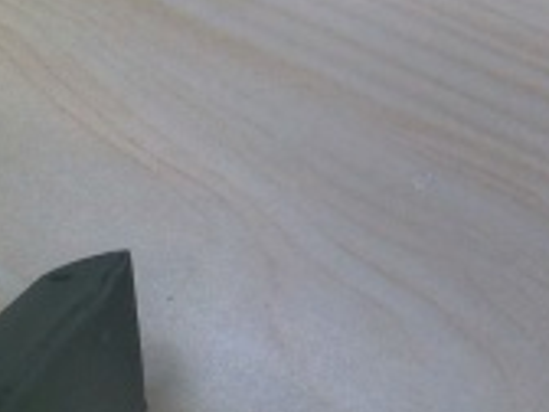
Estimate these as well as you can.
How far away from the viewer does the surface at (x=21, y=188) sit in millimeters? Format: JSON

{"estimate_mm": 126}

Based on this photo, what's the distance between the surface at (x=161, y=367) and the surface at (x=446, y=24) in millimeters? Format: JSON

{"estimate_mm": 84}

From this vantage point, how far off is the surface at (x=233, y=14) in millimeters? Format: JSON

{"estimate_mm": 144}

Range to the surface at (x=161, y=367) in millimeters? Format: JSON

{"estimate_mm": 106}

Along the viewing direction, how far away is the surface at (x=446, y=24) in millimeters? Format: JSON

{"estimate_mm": 138}

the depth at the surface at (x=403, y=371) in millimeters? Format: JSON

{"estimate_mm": 102}

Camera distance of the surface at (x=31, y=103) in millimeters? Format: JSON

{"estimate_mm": 136}

